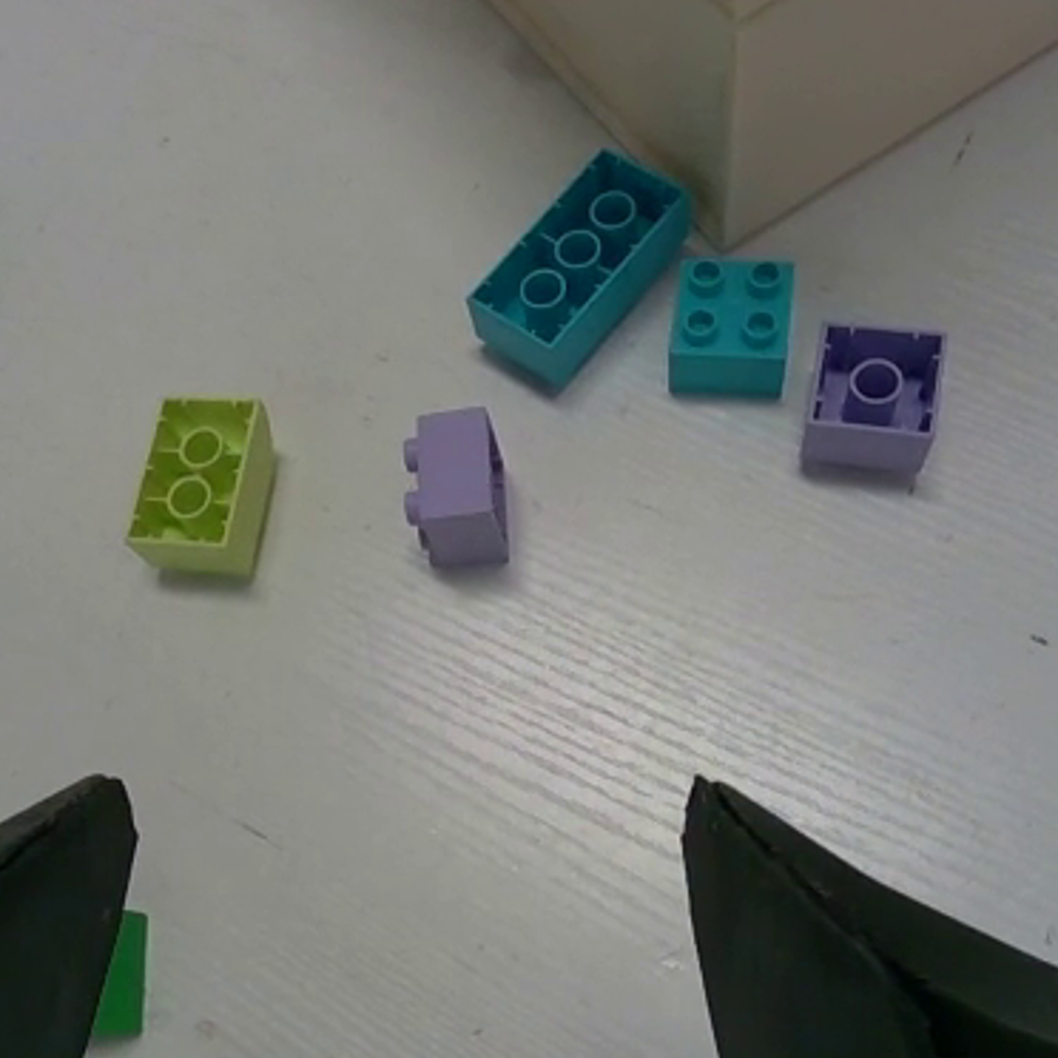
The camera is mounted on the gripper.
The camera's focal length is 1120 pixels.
If this photo were flipped top-to-bottom, which side of the small teal brick seen at (732, 308) would the lilac brick seen at (456, 507) be on: right or left? Answer: left
An instruction says 'move ___ from the small teal brick seen at (732, 308) to reach the lilac brick seen at (456, 507)' in the camera's view. Which word would make it wrong, right or left? Answer: right
For a loop over y counting down from height-1 in top-left-origin pixel coordinates, which is reached first, the small teal brick seen at (732, 308) or the lilac brick seen at (456, 507)? Answer: the lilac brick
If a gradient fades the image to black at its top edge, which of the small teal brick seen at (732, 308) or the lilac brick seen at (456, 507) would be dimmed more? Answer: the small teal brick
